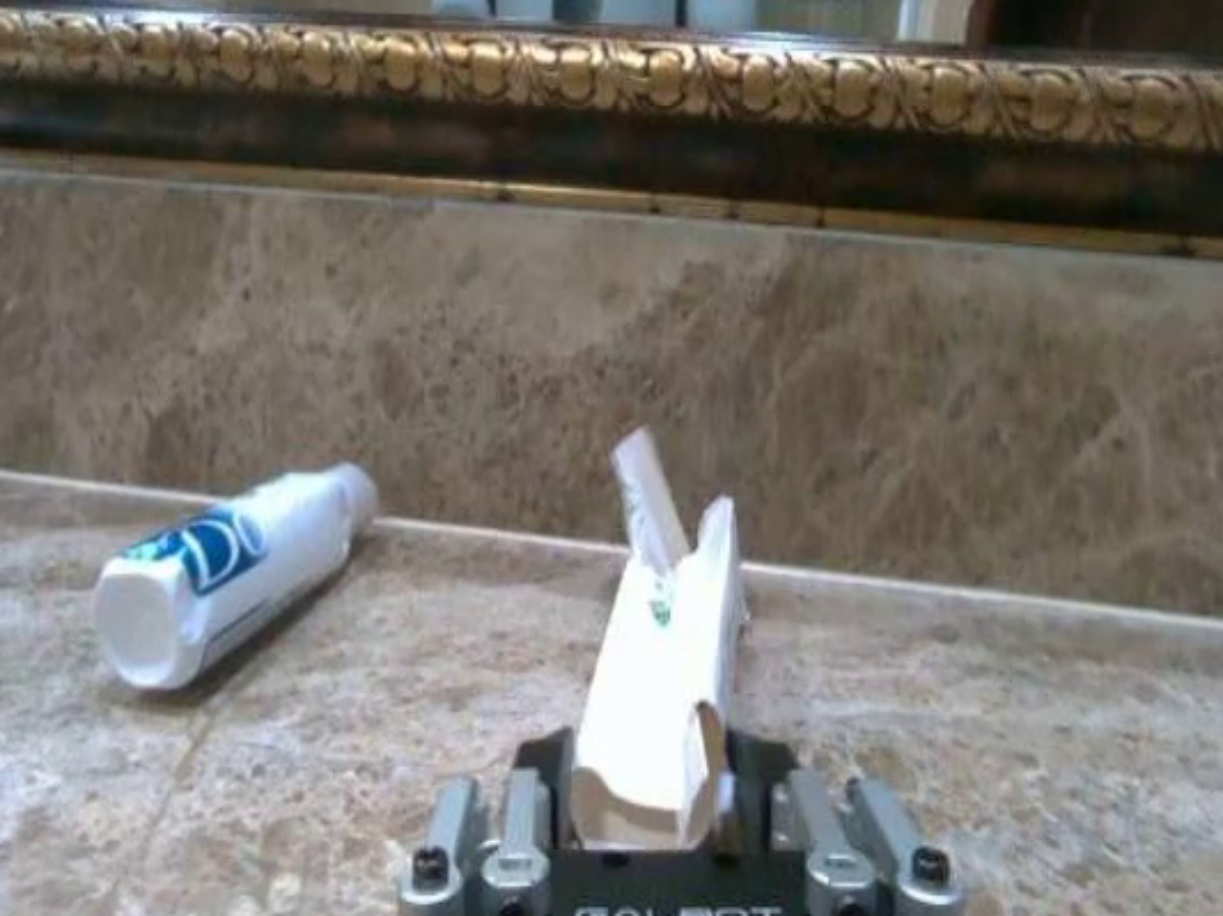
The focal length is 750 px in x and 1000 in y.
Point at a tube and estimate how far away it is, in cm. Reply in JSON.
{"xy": [226, 570], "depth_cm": 25.3}
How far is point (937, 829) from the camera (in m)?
0.220
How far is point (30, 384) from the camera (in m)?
0.395
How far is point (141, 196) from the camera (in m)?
0.366
